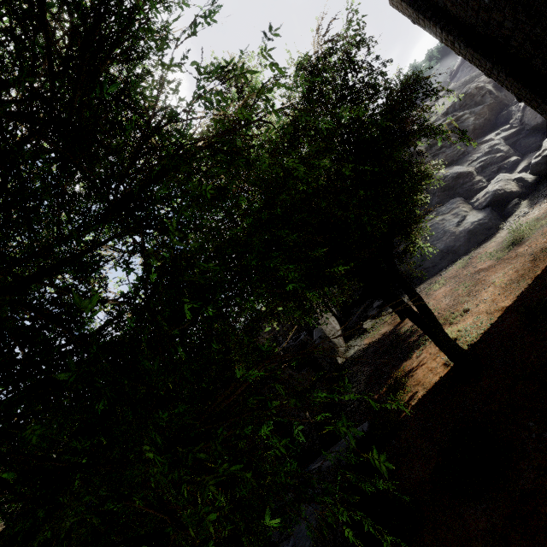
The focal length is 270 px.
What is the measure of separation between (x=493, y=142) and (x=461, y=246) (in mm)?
9789

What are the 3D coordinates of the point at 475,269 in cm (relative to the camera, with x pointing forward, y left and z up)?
(1462, -1080, 21)

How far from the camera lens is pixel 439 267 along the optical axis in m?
19.5

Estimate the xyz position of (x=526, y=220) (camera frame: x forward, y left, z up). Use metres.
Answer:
(15.12, -13.96, 2.91)

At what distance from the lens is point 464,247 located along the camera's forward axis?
18359mm

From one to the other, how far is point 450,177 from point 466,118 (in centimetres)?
631

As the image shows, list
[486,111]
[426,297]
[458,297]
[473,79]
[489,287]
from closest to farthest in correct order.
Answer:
[489,287]
[458,297]
[426,297]
[486,111]
[473,79]

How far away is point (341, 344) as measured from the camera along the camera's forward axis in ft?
67.4

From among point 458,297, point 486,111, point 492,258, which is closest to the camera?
point 458,297

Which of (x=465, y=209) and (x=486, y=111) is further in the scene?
(x=486, y=111)

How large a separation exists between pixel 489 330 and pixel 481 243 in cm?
1107

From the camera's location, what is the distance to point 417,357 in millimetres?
11281

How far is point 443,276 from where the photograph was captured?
17594mm

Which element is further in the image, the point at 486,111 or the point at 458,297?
the point at 486,111

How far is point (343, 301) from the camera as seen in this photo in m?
28.1

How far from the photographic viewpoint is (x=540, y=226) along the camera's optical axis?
1321 centimetres

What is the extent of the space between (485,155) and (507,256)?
12.9 metres

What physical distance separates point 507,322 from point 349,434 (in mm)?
10534

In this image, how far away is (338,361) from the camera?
18078mm

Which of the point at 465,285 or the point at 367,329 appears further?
the point at 367,329

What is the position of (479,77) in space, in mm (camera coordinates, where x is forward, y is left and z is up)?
(38500, -28935, 27612)

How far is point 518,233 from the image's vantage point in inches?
535

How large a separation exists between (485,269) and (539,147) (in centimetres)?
1410
